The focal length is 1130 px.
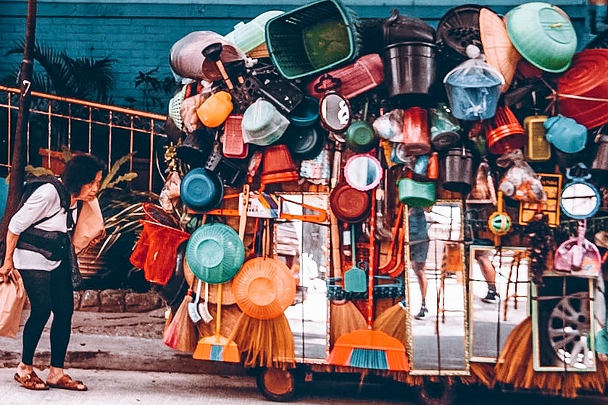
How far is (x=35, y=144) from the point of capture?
37.9ft

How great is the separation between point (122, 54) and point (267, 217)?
5198mm

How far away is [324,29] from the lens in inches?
292

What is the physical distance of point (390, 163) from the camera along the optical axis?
7.32 m

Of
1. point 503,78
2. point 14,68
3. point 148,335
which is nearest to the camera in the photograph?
point 503,78

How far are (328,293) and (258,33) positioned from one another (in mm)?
1782

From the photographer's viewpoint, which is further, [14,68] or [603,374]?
[14,68]

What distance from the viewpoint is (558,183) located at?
7279 millimetres

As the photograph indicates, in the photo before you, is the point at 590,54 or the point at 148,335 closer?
the point at 590,54

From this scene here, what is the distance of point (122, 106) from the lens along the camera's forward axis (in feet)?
39.3

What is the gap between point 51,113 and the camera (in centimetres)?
1110

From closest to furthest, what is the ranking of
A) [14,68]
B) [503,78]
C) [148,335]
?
[503,78] → [148,335] → [14,68]

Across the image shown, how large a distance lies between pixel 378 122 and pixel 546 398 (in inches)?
93.6

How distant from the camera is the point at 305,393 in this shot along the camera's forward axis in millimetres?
7967

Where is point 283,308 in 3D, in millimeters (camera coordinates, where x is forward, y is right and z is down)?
(7422, -133, 695)

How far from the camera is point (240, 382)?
27.0 feet

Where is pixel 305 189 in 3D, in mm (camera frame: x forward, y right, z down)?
(7455, 9, -89)

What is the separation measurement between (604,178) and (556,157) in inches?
13.2

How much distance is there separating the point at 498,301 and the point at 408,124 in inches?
51.0

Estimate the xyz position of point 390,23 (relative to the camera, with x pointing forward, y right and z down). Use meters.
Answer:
(7.29, 0.56, -1.16)

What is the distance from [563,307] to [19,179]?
5.34 metres

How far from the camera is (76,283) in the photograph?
7.88 m

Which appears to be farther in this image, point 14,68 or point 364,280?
point 14,68
